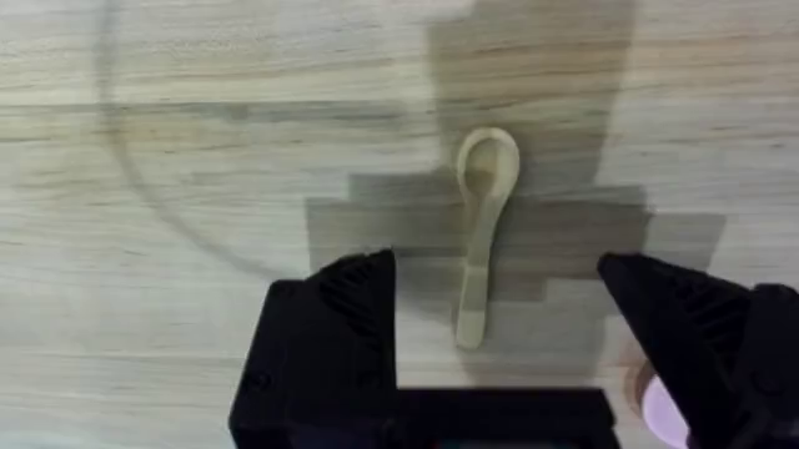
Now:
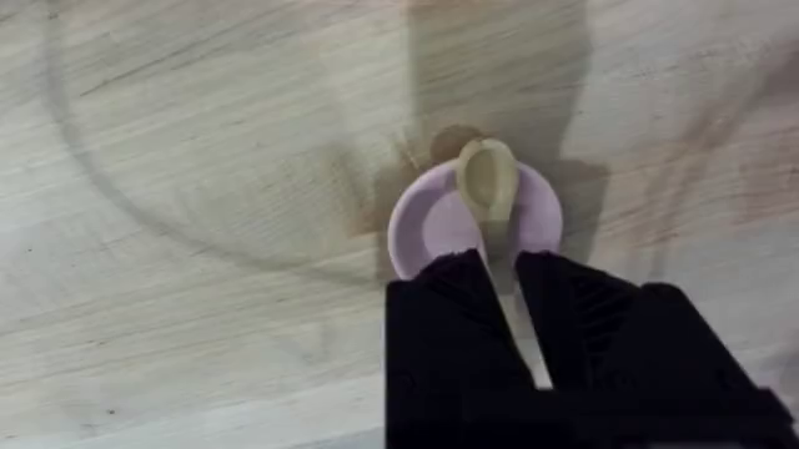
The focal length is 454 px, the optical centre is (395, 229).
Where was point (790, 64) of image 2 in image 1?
out of view
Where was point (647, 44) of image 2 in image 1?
out of view
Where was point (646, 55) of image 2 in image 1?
out of view
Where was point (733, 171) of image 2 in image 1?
out of view
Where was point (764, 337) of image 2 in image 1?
out of view
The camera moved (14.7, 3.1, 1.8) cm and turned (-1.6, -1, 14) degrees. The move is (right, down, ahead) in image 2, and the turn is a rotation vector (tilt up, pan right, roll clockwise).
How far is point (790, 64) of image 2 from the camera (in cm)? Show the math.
Same point in image 1: out of view, so can't triangulate
Depth ≈ 18.6 cm
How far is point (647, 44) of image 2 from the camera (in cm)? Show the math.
Same point in image 1: out of view, so can't triangulate
Depth ≈ 17.9 cm
